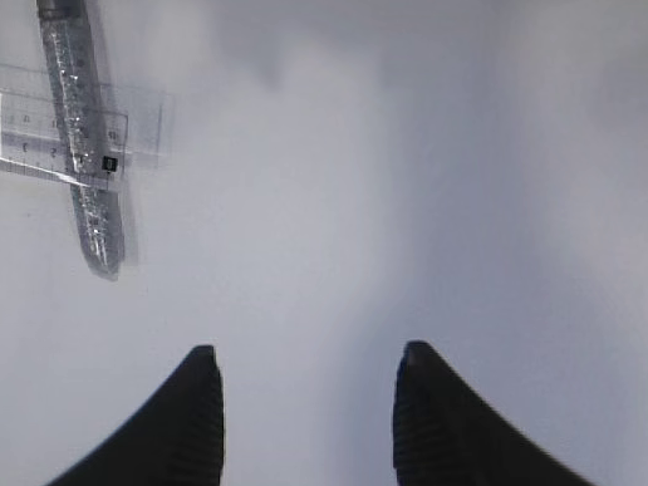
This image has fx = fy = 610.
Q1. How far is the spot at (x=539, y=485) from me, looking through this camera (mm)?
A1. about 74 mm

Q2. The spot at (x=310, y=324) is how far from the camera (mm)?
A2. about 262 mm

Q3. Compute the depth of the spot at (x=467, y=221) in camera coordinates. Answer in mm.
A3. about 246 mm

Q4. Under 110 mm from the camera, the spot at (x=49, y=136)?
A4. nope

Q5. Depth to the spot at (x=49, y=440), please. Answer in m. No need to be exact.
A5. about 0.28 m

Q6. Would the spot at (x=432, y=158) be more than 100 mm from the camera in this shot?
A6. yep

